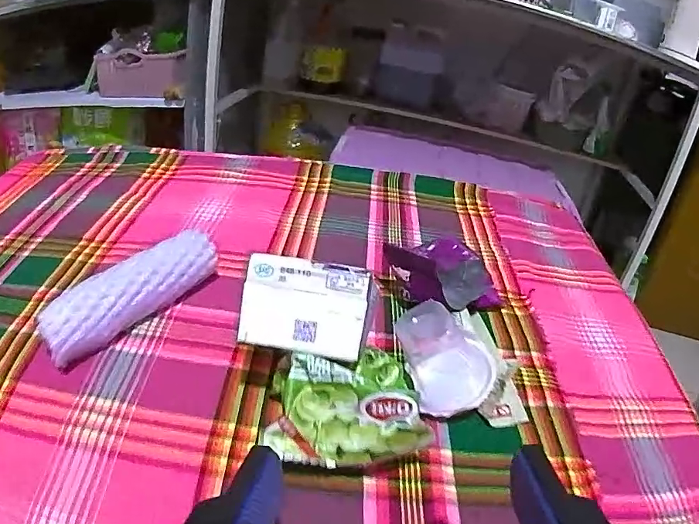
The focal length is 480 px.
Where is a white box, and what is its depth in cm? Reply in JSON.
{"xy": [305, 307], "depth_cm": 18.8}
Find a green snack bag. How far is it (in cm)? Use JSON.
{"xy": [356, 412], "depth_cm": 17.9}
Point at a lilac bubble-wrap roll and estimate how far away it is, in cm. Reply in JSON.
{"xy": [127, 296], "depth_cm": 21.3}
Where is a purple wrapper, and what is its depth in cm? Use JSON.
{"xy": [441, 273], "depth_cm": 26.0}
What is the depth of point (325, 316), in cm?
18.9
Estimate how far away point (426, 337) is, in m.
0.202
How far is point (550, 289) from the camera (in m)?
0.332
